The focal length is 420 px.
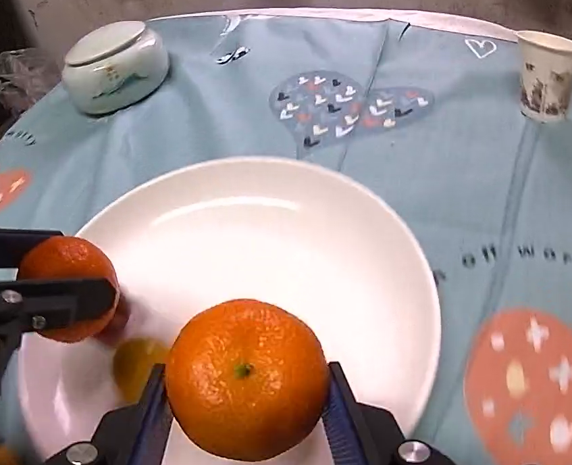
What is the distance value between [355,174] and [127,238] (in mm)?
184

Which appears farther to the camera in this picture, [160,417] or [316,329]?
[316,329]

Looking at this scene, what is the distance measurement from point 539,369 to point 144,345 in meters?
0.226

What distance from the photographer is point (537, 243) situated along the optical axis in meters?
0.261

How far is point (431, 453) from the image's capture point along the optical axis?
2.78 inches

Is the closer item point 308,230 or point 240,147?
point 308,230

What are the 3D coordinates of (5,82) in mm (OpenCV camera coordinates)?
(-847, -489, 1008)

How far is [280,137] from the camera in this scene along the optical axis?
0.376m

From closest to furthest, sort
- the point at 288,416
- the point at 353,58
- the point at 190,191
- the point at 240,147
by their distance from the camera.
the point at 288,416
the point at 190,191
the point at 240,147
the point at 353,58

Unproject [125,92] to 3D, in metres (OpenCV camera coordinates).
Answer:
(-0.181, -0.166, 0.438)

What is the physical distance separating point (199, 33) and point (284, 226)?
0.443 meters

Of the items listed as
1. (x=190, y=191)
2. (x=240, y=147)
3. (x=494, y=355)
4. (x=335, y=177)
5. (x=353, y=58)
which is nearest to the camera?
(x=494, y=355)

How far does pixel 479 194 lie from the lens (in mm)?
299

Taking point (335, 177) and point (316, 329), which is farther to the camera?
point (335, 177)

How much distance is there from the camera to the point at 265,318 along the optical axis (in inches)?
4.12

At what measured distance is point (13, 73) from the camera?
3.097 feet

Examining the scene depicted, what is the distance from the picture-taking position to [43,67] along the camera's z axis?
0.934 meters

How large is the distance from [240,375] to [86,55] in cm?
45.7

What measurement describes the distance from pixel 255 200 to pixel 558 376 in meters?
0.235

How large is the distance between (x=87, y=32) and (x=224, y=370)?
1.531 meters

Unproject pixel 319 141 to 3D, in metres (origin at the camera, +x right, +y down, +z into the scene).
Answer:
(0.030, -0.081, 0.365)

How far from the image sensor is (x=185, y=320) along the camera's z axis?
0.253 m

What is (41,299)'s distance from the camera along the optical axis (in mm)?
122
